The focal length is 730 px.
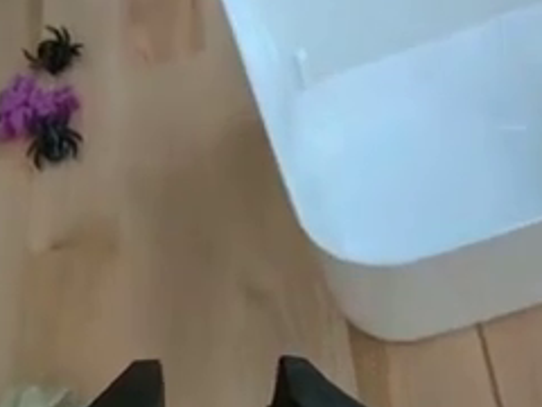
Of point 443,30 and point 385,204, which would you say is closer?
point 385,204

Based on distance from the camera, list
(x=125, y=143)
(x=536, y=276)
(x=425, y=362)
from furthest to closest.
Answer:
(x=125, y=143) → (x=425, y=362) → (x=536, y=276)

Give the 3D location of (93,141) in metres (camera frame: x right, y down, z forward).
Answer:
(-0.083, -0.029, 0.339)

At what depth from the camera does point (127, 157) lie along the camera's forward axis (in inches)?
13.04

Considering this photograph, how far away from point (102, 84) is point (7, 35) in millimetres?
74

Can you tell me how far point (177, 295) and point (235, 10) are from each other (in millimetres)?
109

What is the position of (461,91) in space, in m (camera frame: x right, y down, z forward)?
(0.074, -0.044, 0.315)

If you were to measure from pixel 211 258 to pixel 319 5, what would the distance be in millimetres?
106

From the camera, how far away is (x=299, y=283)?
285 mm

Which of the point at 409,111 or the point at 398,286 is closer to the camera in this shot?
the point at 398,286

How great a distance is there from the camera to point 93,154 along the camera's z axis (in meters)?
0.335

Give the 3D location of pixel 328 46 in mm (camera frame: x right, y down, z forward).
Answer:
(22, -63, 316)

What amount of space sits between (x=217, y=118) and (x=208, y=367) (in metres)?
0.115

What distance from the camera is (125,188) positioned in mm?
322

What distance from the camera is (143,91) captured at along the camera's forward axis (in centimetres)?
35.0

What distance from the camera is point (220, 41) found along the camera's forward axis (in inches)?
14.05

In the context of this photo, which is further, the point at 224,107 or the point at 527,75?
the point at 224,107

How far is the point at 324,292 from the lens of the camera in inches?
11.10

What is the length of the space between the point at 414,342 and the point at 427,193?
0.060m

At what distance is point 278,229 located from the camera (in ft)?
0.981

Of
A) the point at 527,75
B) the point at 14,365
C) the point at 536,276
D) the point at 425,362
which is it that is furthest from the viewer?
the point at 527,75

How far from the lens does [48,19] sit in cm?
38.7

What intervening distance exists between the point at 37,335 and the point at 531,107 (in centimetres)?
21.5
